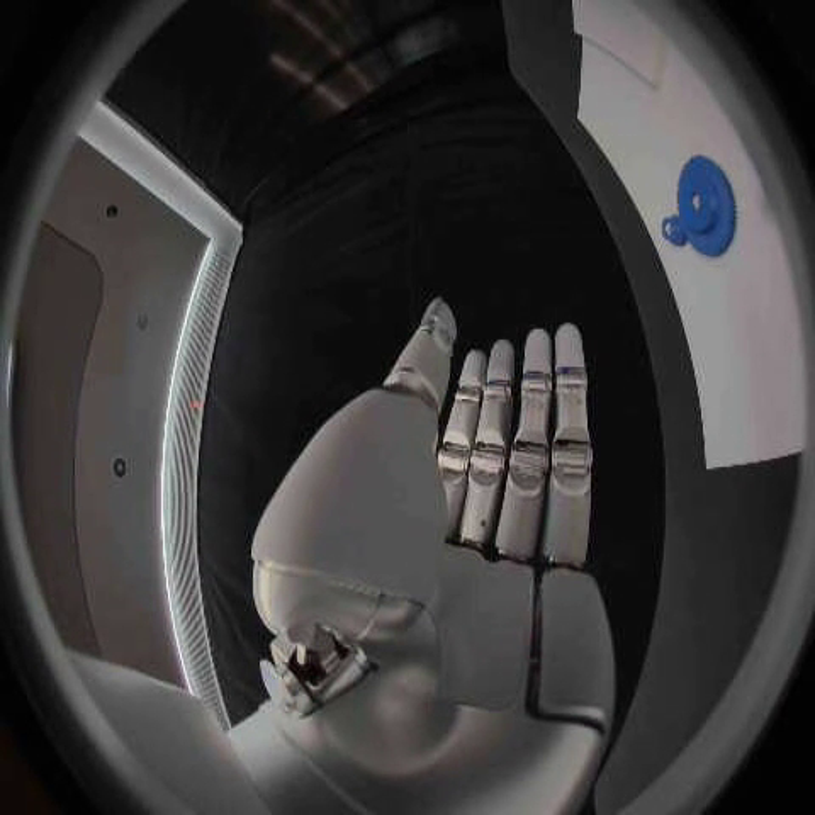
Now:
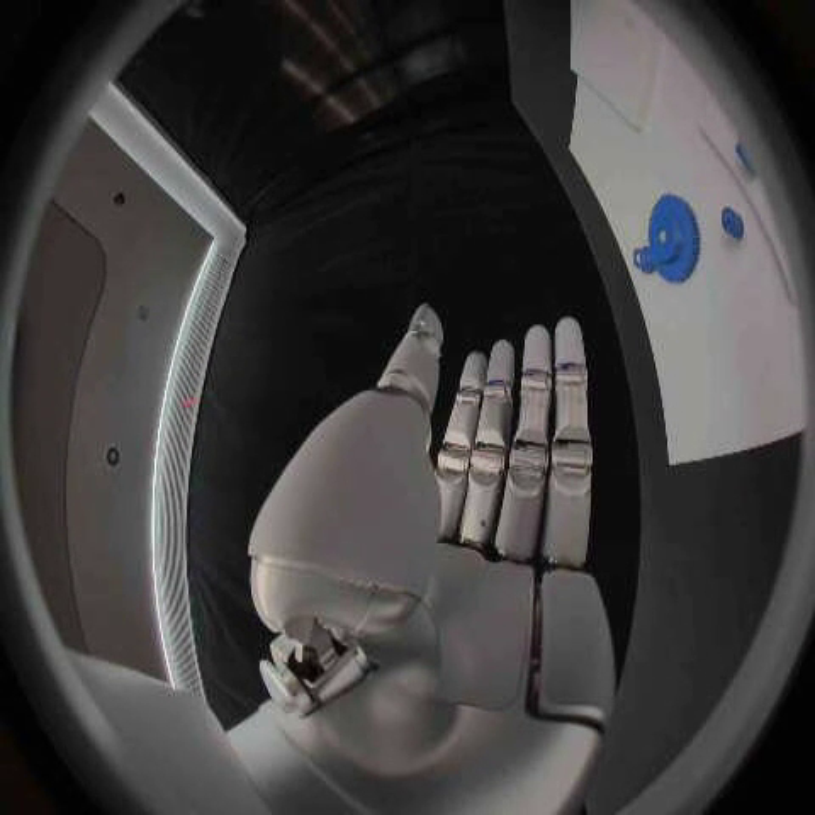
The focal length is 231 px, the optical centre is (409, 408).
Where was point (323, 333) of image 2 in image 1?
[323, 328]
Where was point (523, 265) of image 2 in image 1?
[530, 246]
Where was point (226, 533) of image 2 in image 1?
[235, 537]
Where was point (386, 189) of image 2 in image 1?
[383, 175]
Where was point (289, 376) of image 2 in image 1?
[291, 374]
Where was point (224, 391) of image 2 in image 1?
[228, 393]
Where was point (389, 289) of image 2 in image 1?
[390, 278]
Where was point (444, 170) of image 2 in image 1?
[442, 151]
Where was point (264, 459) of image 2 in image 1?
[269, 461]
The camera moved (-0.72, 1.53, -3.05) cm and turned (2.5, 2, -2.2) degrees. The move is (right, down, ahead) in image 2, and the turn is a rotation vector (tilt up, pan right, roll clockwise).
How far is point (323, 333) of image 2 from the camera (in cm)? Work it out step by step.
In image 1: (323, 328)
Lens distortion: too large to triangulate
Estimated depth: about 82.6 cm
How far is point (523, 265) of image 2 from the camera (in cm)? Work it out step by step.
In image 1: (530, 246)
Lens distortion: too large to triangulate
Estimated depth: about 64.4 cm
